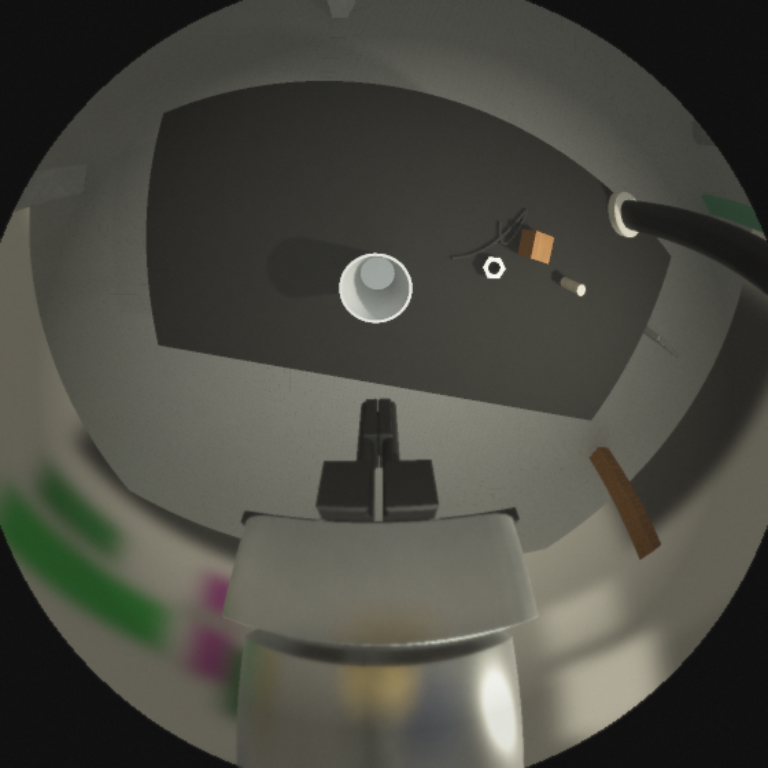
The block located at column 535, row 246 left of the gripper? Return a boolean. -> False
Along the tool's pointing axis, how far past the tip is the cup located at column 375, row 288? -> Roughly 27.9 cm.
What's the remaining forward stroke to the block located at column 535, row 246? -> Approx. 23.9 cm.
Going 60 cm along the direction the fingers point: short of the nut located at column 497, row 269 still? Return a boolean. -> False
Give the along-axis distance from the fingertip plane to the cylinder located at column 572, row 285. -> 24.5 cm along the approach axis.
